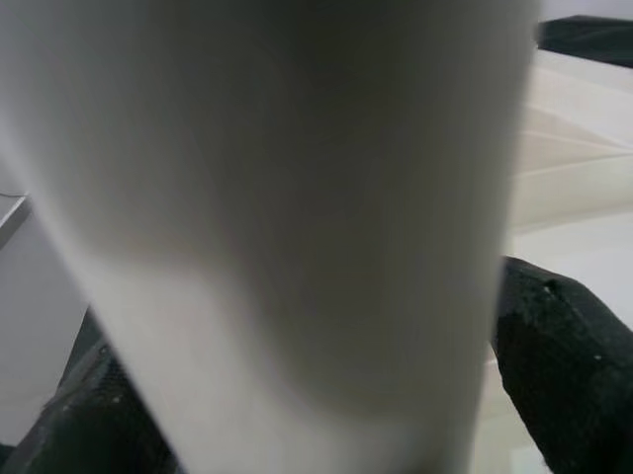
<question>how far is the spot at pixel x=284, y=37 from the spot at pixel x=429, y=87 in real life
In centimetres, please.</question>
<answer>About 2.7 centimetres.</answer>
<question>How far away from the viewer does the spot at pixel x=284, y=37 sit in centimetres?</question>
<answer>I'd say 4.4 centimetres.</answer>
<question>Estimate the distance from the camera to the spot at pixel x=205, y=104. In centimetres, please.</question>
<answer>4.7 centimetres from the camera.</answer>
